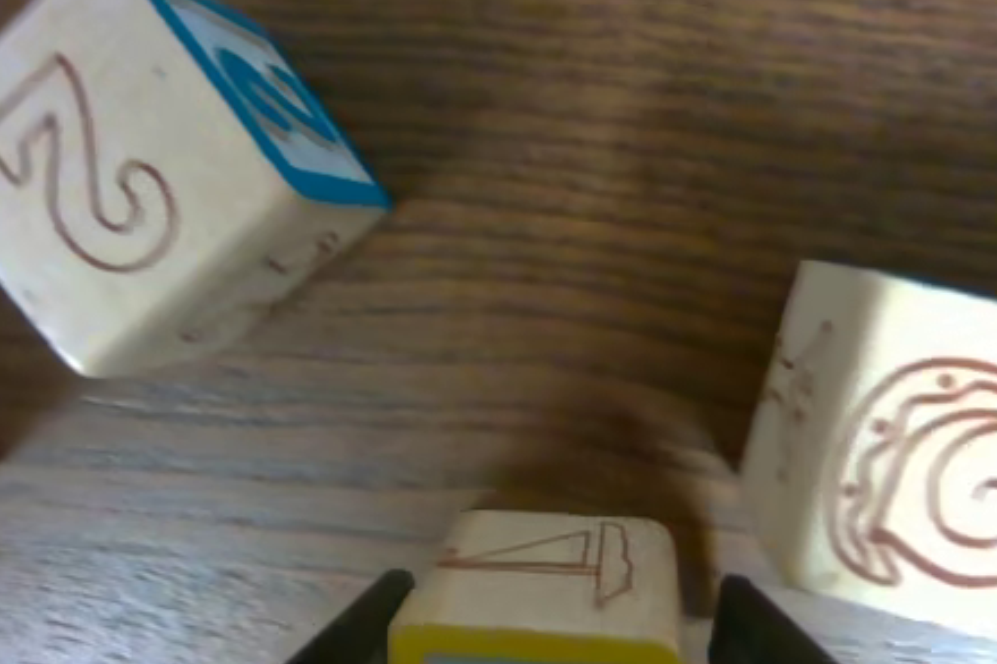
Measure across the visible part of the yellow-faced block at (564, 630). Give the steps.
Physical span ≈ 3.0 cm
Endpoints: (390, 630), (680, 630)
Apparent span = 680 − 390 = 290 px
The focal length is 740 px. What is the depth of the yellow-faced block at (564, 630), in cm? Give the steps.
Distance from the camera = focal length × physical span ÷ apparent span = 740 × 3.0 ÷ 290 = 7.7 cm
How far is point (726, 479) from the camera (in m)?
0.100
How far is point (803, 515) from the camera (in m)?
0.069
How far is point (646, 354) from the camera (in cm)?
9.9
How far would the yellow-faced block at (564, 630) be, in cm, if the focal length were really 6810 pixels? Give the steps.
Distance from the camera = focal length × physical span ÷ apparent span = 6810 × 3.0 ÷ 290 = 70.4 cm
